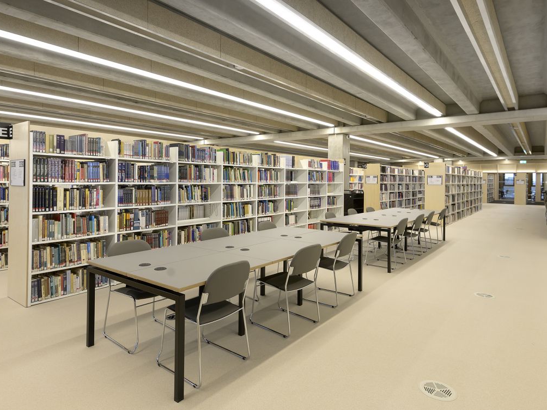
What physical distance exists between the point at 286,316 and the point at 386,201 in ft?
30.7

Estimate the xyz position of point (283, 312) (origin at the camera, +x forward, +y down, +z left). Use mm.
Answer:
(4101, 1235, -107)

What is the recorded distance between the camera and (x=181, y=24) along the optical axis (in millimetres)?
4209

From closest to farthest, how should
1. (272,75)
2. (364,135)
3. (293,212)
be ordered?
(272,75) < (293,212) < (364,135)

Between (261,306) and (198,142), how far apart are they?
11.3 metres

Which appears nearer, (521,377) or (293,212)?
(521,377)

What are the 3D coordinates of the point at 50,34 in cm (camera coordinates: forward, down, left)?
(436, -212, 277)

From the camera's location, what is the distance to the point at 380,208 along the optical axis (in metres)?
12.0

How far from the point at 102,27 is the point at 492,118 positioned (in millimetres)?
8918

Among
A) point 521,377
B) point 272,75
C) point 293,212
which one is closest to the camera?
point 521,377

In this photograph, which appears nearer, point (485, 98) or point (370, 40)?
point (370, 40)

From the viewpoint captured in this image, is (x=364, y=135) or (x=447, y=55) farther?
(x=364, y=135)

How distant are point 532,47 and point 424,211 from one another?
150 inches

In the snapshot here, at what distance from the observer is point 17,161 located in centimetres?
429

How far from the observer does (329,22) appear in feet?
13.8

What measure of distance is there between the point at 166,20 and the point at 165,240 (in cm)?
315

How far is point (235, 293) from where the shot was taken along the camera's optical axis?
2875mm

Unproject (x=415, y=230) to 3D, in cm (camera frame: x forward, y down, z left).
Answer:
(706, 49, -280)

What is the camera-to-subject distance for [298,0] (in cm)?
364

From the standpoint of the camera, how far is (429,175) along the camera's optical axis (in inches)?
499

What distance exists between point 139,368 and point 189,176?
11.9 ft

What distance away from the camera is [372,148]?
58.5ft

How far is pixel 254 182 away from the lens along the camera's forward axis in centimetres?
731
